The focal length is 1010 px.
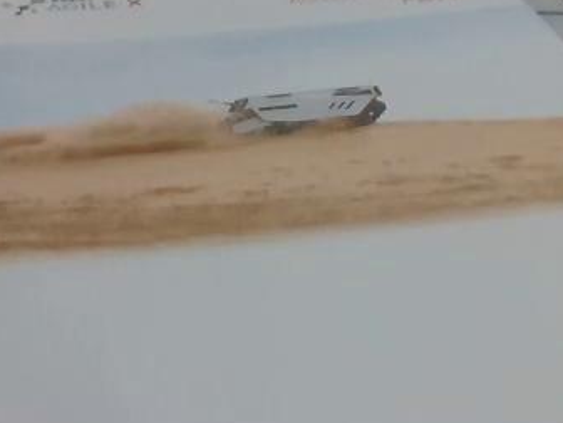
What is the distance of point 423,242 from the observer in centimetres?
28.1

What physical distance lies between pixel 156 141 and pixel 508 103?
114 mm

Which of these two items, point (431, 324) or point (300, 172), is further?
point (300, 172)

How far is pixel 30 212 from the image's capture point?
0.935ft

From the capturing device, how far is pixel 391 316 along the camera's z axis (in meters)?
0.26

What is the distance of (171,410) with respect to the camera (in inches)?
8.93

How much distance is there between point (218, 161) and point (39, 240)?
63 millimetres

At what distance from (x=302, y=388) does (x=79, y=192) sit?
100 mm

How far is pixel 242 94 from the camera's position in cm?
34.4

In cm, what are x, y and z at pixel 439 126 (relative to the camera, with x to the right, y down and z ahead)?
(4.9, -2.6, 33.0)

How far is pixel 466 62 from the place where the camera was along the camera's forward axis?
0.37 metres

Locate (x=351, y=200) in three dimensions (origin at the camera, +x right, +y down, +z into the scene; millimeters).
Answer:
(20, -3, 295)

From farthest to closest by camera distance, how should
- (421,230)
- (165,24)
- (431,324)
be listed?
1. (165,24)
2. (421,230)
3. (431,324)

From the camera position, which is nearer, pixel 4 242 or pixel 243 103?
pixel 4 242

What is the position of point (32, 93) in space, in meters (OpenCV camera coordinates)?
(-0.084, -0.040, 0.341)

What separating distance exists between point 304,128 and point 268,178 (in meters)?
0.03

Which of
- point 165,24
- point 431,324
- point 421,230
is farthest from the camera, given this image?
point 165,24

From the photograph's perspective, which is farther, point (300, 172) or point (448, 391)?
point (300, 172)

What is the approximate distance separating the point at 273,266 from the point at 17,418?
82mm

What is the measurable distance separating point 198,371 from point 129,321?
0.03 metres

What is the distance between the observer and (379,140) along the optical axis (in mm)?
323

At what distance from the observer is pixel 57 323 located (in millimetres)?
248

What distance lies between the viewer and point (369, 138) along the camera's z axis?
0.32 m
